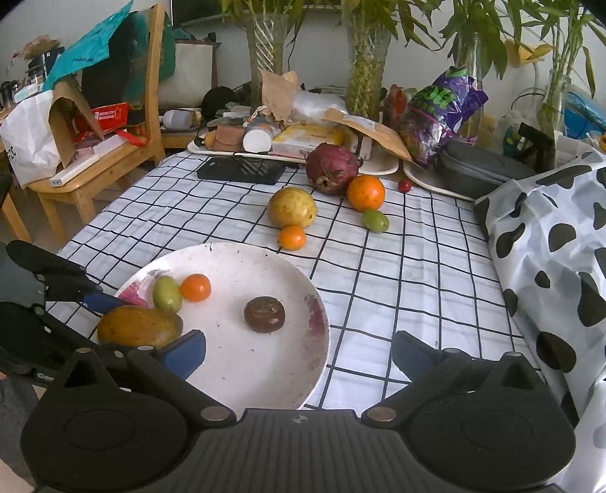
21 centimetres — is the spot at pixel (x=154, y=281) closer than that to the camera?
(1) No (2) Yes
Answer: 1
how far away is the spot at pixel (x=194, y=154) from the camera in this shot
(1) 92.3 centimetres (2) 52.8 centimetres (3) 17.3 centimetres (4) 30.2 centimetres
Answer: 2
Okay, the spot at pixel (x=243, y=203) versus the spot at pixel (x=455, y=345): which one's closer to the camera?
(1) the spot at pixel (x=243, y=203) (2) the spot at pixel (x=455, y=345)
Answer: 2
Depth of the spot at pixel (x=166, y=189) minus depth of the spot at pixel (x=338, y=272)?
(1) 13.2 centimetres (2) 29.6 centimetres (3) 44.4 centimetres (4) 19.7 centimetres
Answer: 1
